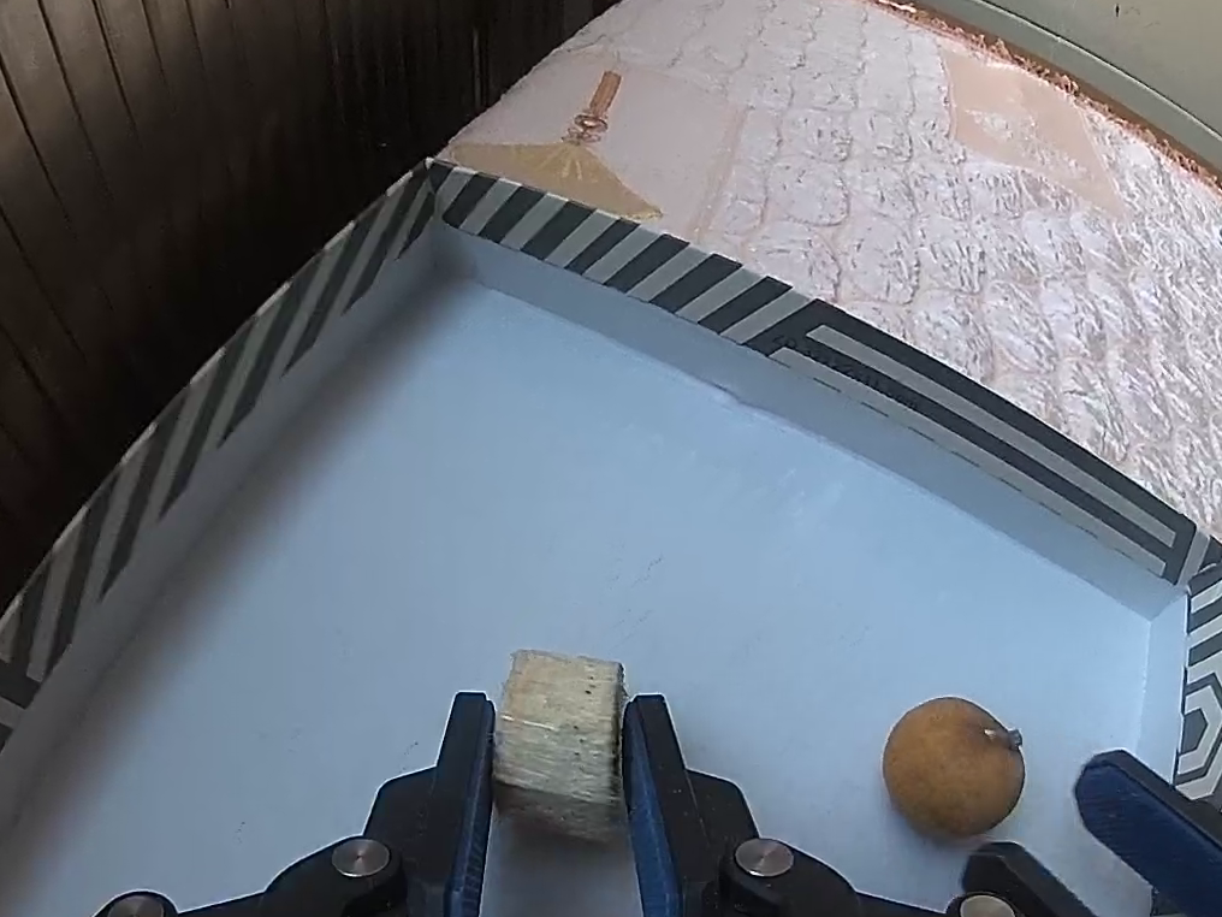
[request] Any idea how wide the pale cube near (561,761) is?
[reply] 1.9 cm
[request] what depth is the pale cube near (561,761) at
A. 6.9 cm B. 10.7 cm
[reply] B.
